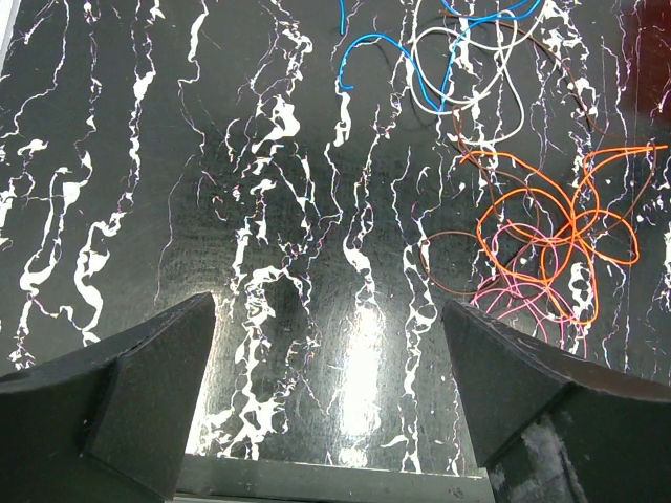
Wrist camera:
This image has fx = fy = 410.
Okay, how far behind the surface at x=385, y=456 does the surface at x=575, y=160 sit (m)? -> About 0.056 metres.
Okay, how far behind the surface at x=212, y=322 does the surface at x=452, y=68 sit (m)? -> About 0.246 metres.
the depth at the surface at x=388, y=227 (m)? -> About 0.367 metres.
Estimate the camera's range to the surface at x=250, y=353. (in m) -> About 0.339 metres.
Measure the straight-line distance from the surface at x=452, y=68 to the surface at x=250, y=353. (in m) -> About 0.325 metres.
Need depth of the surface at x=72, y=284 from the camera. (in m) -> About 0.326 metres.
